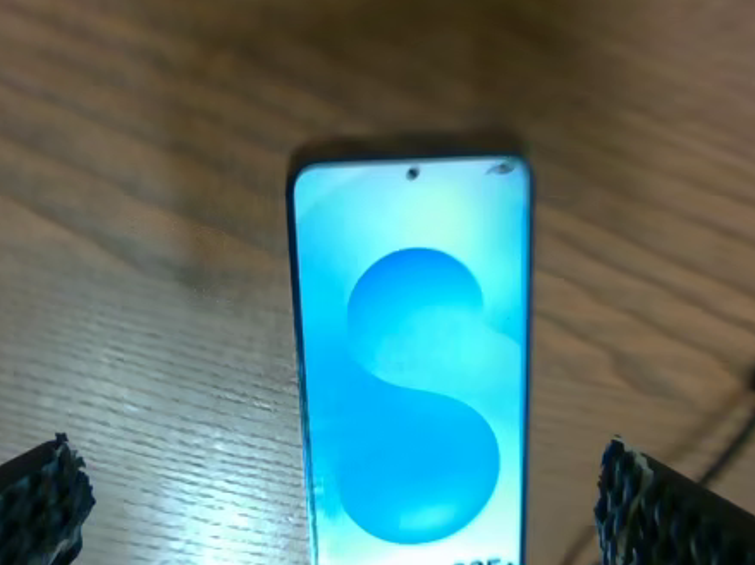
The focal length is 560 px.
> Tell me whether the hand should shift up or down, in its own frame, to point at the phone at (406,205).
Up
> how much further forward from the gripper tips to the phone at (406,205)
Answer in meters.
Roughly 0.089m
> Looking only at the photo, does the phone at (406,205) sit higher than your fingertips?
Yes
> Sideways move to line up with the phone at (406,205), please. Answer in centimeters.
Right 1.8cm
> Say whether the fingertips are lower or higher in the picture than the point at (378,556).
Higher
